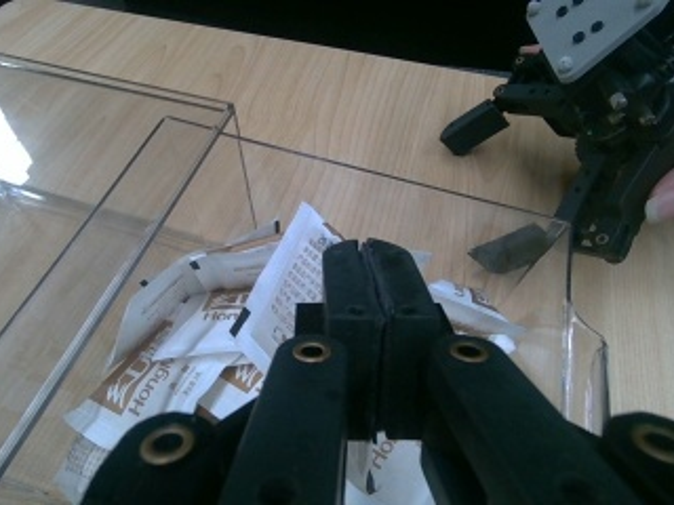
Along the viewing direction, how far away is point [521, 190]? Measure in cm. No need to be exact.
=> Close to 31 cm.
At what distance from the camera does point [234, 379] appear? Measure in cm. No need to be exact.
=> Approximately 17 cm.
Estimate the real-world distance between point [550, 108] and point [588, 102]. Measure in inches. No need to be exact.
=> Around 2 in.
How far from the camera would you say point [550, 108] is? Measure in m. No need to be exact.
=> It's about 0.27 m away.
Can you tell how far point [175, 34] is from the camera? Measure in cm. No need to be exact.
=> The depth is 40 cm.
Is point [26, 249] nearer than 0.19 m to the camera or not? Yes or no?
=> no
